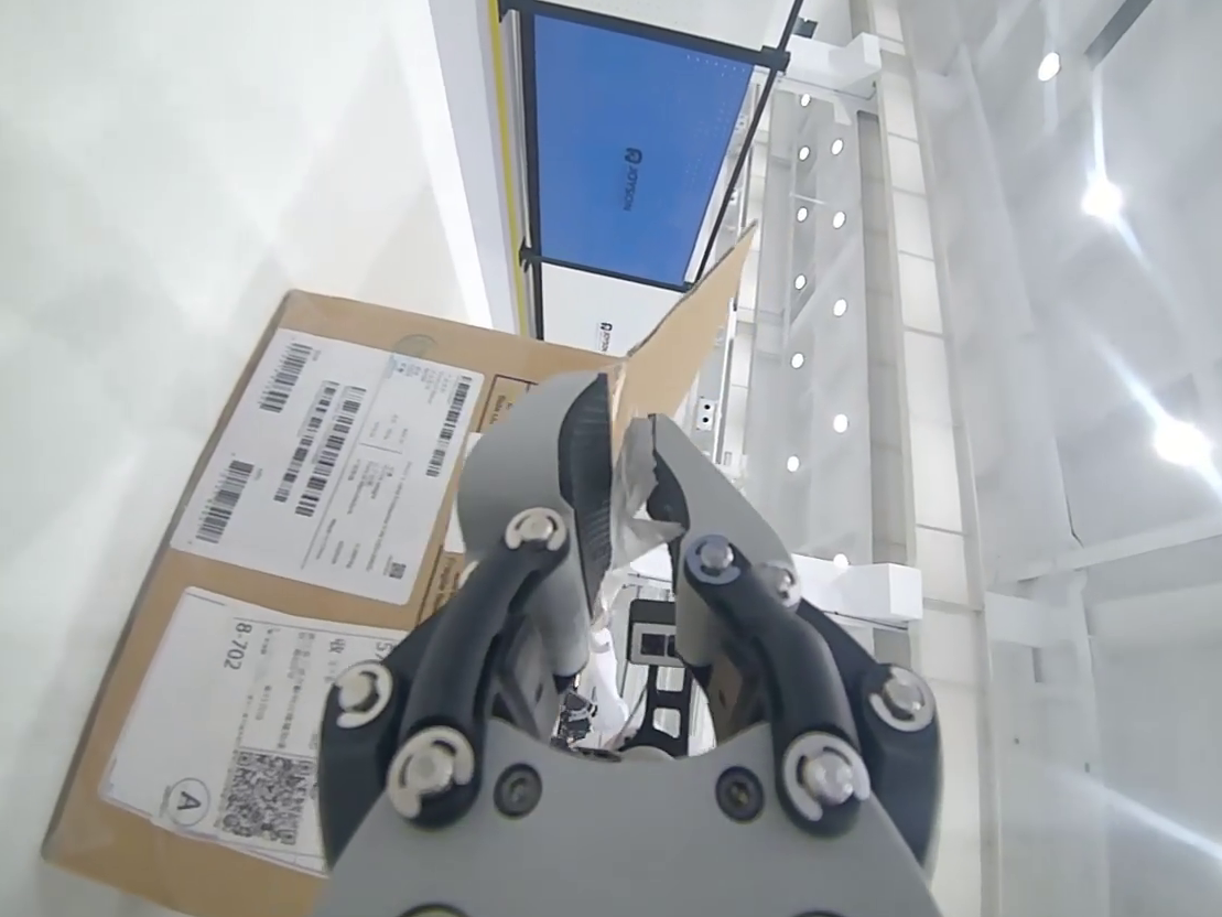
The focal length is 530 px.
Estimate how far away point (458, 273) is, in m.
0.464
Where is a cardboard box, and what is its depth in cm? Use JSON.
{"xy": [306, 543], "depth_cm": 20.0}
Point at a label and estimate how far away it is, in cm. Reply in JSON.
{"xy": [326, 475], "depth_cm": 21.0}
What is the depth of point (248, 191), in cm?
20.1
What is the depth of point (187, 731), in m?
0.172
